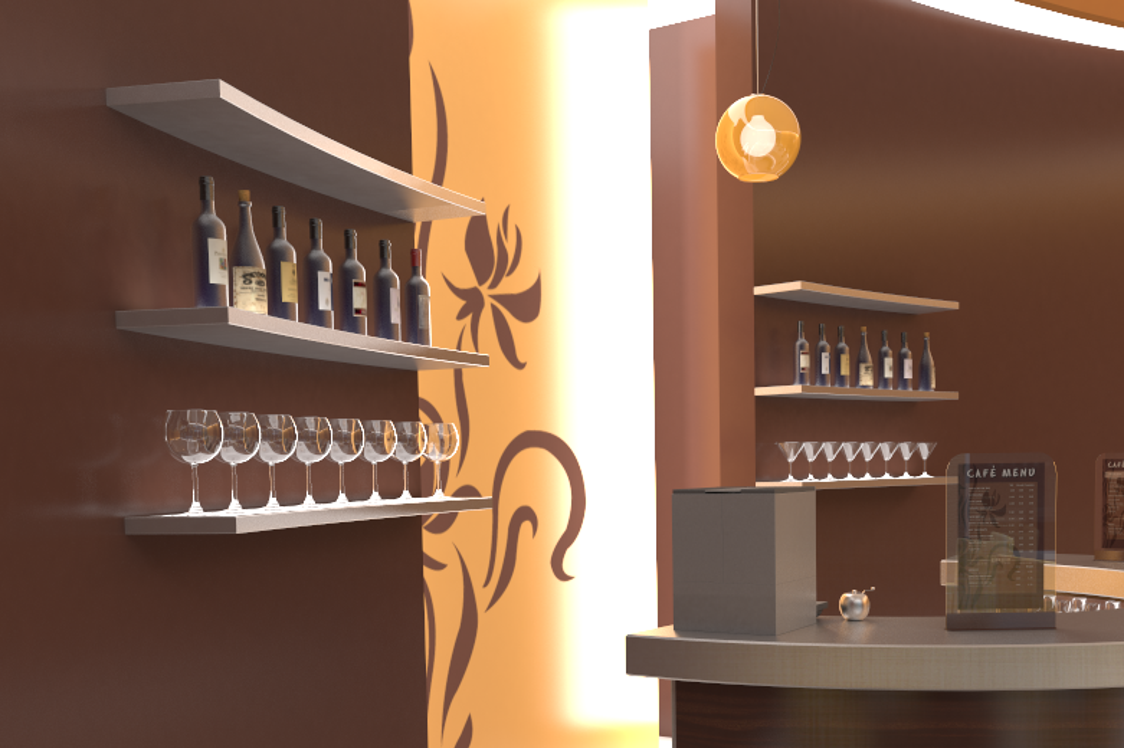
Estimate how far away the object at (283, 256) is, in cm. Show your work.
Opposite edges: (278, 205), (284, 319)
Physical size ≈ 27.1 cm
Apparent size = √((284 − 278)² + (319 − 205)²) = 114 px
Focal length ≈ 1280 px
Distance = focal length × physical size / apparent size = 1280 × 27.1 / 114 = 304.3 cm
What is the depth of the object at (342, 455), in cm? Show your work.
Opposite edges: (347, 418), (345, 503)
Physical size ≈ 22.0 cm
Apparent size = √((347 − 345)² + (503 − 418)²) = 85 px
Distance = focal length × physical size / apparent size = 1280 × 22.0 / 85 = 331.3 cm
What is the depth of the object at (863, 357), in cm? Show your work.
Opposite edges: (865, 327), (864, 388)
Physical size ≈ 28.9 cm
Apparent size = √((865 − 864)² + (388 − 327)²) = 61 px
Distance = focal length × physical size / apparent size = 1280 × 28.9 / 61 = 606.4 cm
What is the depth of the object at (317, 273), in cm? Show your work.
Opposite edges: (319, 219), (319, 326)
Physical size ≈ 26.9 cm
Apparent size = 326 − 219 = 107 px
Distance = focal length × physical size / apparent size = 1280 × 26.9 / 107 = 321.8 cm
